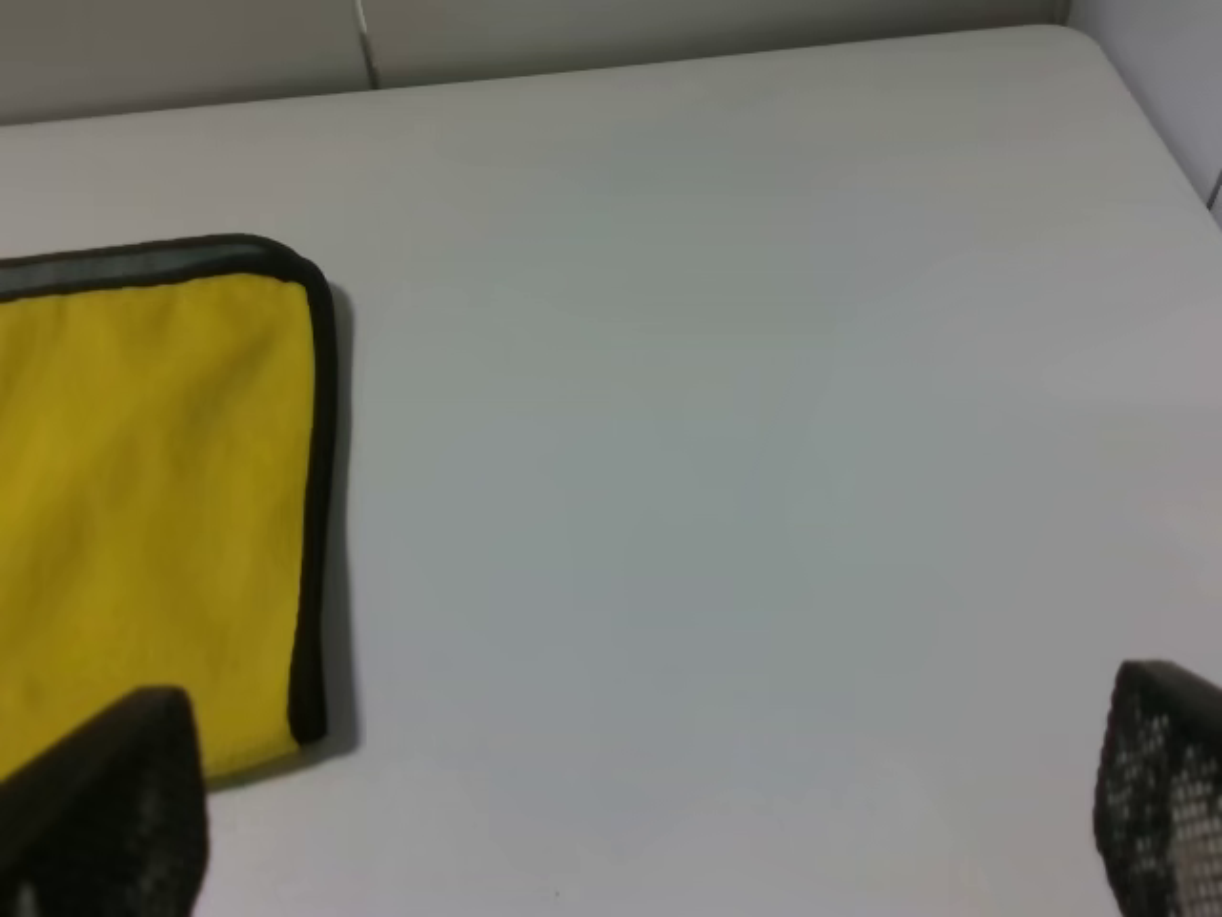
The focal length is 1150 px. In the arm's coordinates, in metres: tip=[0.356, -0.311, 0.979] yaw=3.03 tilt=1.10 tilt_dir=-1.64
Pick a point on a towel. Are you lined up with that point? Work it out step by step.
Towel: pixel (153, 516)
Where the gripper would land if it went straight down: below the image
Offset right in the image ≈ -0.190 m
Offset up in the image ≈ 0.213 m
Image right, in the arm's axes = (cos(yaw), sin(yaw)) = (cos(3.03), sin(3.03)) = (-0.994, 0.111)
Image up, in the arm's axes = (-sin(yaw), cos(yaw)) = (-0.111, -0.994)
Move = offset right · image right + offset up · image up = -0.190 · (-0.994, 0.111) + 0.213 · (-0.111, -0.994) = (0.165, -0.233) m
Goal = tip + move = (0.356, -0.311) + (0.165, -0.233) = (0.521, -0.544) m
Length of the move = √(0.165² + (-0.233)²) = 0.286 m
Lined up (within 0.02 m)? 0.286 ≥ 0.02, so no
